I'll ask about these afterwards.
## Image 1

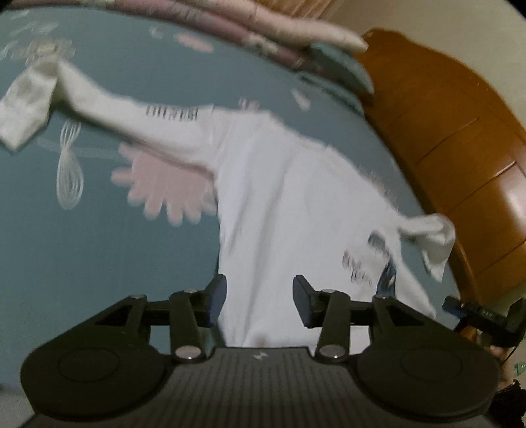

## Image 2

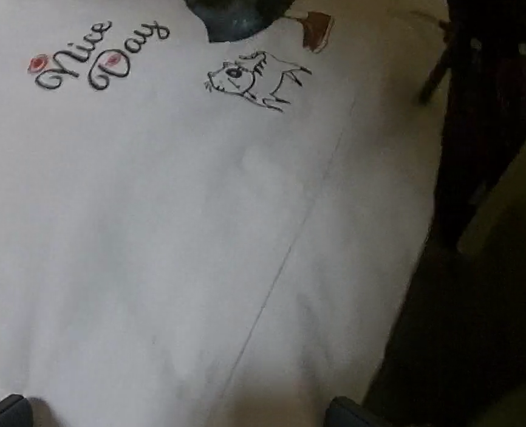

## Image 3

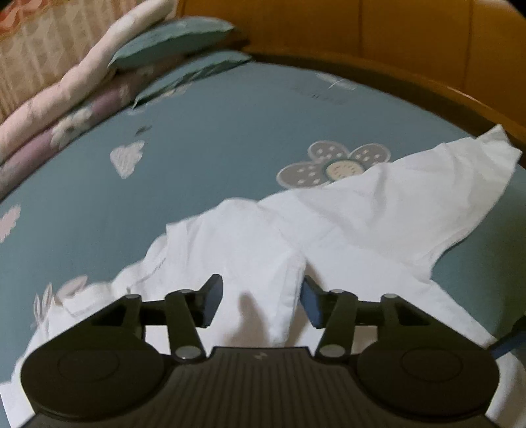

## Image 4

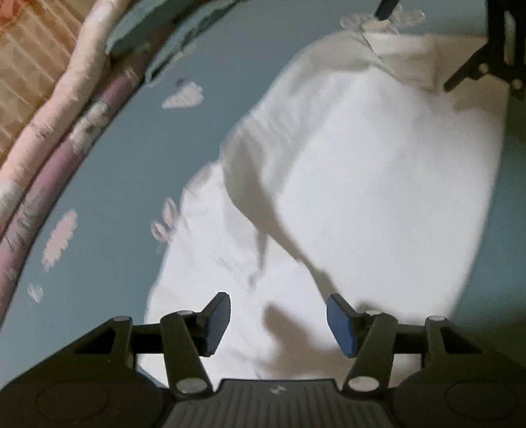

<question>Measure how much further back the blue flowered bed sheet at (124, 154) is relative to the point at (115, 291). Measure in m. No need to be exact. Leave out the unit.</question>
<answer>0.20</answer>
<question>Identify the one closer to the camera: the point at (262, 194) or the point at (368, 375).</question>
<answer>point at (368, 375)</answer>
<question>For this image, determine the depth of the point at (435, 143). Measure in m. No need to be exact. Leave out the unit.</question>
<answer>0.21</answer>
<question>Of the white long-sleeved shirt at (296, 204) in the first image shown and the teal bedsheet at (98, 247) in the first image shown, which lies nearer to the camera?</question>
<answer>teal bedsheet</answer>
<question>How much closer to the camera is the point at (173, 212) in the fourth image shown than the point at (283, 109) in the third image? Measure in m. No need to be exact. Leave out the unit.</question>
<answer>0.09</answer>
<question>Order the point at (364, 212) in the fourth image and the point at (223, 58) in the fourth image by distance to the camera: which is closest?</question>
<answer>point at (364, 212) in the fourth image</answer>
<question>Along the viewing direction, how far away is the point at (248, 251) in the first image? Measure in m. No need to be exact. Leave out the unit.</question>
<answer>0.29</answer>
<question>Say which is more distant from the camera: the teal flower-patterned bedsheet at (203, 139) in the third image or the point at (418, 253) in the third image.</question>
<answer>teal flower-patterned bedsheet at (203, 139) in the third image</answer>
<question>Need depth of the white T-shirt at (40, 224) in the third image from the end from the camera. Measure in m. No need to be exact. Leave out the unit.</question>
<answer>0.18</answer>
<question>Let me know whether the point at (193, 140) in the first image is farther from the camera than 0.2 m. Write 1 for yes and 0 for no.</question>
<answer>1</answer>
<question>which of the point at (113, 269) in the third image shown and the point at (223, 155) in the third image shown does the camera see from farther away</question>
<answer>point at (223, 155) in the third image shown</answer>
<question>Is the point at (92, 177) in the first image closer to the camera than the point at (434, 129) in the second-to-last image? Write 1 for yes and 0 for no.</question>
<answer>1</answer>
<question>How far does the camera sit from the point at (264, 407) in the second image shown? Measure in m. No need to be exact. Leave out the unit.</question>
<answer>0.15</answer>
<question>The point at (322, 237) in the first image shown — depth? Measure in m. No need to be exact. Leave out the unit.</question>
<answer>0.38</answer>
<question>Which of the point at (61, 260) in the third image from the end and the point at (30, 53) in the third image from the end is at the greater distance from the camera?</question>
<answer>point at (30, 53) in the third image from the end</answer>
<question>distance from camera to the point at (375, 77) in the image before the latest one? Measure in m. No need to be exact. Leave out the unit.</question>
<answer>0.44</answer>
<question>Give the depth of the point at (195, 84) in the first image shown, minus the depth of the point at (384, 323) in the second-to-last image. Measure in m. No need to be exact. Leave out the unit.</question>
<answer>0.38</answer>
